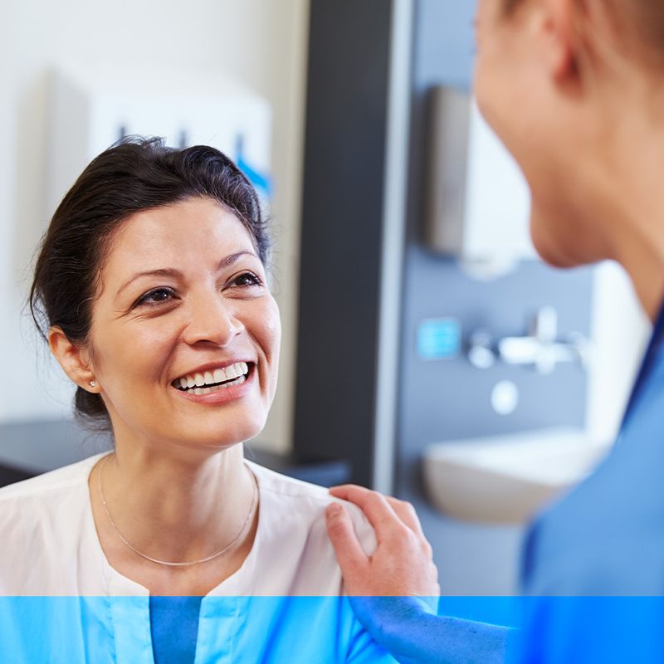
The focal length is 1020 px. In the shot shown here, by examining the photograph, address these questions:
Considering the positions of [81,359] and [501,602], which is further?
[501,602]

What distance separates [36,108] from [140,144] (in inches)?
45.0

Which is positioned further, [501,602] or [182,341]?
[501,602]

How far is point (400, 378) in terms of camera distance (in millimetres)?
2742

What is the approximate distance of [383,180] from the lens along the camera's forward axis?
2.69 meters

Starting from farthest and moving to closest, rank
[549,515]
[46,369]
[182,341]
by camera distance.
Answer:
[46,369], [182,341], [549,515]

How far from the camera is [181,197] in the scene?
1.25 metres

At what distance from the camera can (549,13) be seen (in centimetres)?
64

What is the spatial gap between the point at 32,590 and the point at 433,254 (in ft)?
5.76

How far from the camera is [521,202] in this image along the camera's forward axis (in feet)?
9.18

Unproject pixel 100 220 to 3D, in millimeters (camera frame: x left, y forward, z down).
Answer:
(284, 1247, -137)

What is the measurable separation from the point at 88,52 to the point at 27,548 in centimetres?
148

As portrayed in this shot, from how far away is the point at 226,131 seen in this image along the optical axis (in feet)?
8.14

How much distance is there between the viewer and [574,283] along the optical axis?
3.16 metres

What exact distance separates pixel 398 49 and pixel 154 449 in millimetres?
1705

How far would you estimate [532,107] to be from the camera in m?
0.66

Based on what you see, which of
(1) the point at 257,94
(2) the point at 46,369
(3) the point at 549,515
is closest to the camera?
(3) the point at 549,515

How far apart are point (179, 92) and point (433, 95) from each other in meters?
0.69

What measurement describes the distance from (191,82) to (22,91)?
44cm

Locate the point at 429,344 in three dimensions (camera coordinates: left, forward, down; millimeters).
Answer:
(-266, 2777, 35)

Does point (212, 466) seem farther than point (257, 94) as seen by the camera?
No

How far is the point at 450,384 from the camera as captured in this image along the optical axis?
9.34 ft

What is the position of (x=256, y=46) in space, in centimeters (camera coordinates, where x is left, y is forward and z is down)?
(20, 274, -77)
